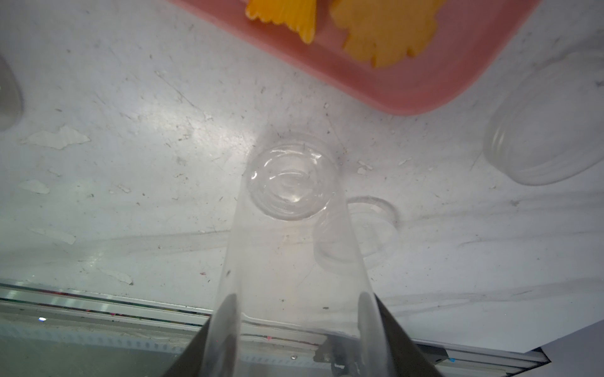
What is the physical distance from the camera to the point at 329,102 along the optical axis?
115mm

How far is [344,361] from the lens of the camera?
0.213 meters

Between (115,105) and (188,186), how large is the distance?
0.182 feet

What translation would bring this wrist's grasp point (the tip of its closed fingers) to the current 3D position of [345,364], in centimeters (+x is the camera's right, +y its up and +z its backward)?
(4.6, -11.6, -11.4)

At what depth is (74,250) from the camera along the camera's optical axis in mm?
175

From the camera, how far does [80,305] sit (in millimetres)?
229

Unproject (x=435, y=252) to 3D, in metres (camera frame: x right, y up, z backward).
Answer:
(0.124, -0.058, -0.191)

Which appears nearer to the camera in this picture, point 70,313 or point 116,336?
point 70,313

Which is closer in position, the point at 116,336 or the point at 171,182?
the point at 171,182

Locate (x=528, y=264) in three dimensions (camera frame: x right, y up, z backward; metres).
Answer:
(0.226, -0.074, -0.207)

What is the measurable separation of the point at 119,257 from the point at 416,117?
9.76 inches

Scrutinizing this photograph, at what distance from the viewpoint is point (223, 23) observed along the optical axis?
84mm

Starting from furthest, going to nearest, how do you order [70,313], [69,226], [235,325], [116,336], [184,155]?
[116,336] > [70,313] > [69,226] > [184,155] > [235,325]

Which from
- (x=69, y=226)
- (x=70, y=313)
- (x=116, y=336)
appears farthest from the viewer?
(x=116, y=336)

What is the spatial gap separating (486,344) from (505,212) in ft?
0.936

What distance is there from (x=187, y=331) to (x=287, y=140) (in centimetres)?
28.1

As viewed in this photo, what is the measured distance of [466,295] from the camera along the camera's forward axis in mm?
237

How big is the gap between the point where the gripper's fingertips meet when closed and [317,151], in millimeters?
78

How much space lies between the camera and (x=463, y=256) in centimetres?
19.6

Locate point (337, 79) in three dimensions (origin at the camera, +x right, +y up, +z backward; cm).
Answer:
(1.8, 4.4, -9.6)

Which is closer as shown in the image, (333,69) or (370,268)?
(333,69)

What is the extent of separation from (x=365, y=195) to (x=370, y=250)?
0.061 m

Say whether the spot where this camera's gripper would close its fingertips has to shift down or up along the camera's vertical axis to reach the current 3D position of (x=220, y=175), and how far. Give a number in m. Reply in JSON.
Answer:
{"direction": "up", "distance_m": 0.056}

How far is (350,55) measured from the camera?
0.293 ft

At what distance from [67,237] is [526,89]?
321mm

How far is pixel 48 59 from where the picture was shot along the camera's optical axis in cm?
10.0

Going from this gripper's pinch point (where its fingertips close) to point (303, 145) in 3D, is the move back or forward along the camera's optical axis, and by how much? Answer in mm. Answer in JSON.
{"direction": "forward", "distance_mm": 33}
